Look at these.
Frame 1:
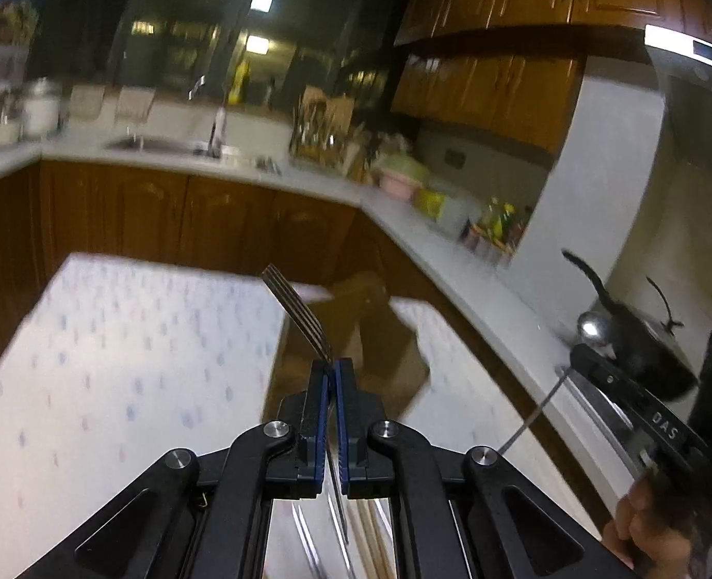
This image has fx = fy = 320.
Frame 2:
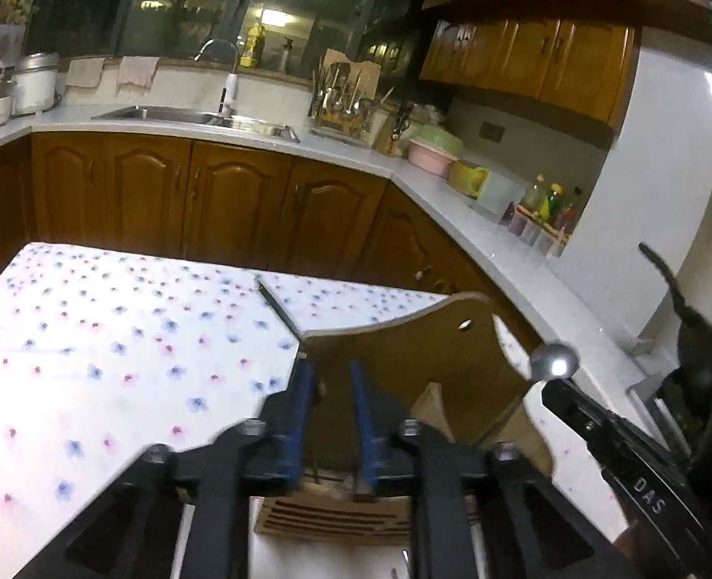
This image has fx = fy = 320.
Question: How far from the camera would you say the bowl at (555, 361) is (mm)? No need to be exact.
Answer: 167 mm.

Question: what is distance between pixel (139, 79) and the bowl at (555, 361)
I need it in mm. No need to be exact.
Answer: 1738 mm.

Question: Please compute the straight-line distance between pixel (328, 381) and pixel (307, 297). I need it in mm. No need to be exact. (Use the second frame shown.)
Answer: 260 mm.

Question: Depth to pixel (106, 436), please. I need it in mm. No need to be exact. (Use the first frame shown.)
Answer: 220 mm.

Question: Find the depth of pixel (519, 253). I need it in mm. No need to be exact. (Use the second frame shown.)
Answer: 800 mm.

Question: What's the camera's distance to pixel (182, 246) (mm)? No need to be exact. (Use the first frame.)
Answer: 1164 mm.

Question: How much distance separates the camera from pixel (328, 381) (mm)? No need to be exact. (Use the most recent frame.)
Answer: 157 mm.

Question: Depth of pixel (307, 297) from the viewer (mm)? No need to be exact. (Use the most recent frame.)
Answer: 409 mm.

